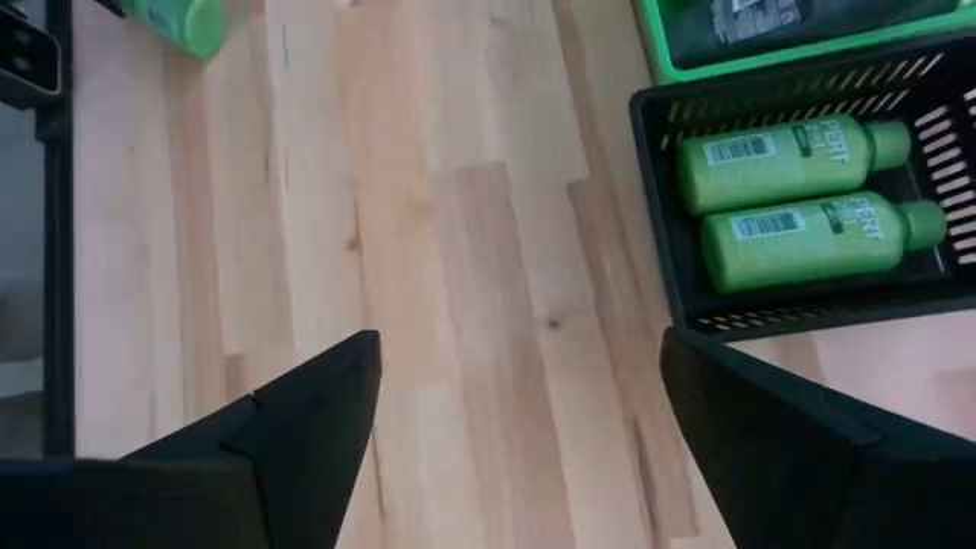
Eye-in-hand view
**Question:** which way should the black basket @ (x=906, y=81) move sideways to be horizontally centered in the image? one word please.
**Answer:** Left.

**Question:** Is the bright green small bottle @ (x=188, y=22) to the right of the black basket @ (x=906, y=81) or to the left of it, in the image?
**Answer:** Left.

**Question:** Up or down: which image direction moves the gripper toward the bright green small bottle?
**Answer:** Up.

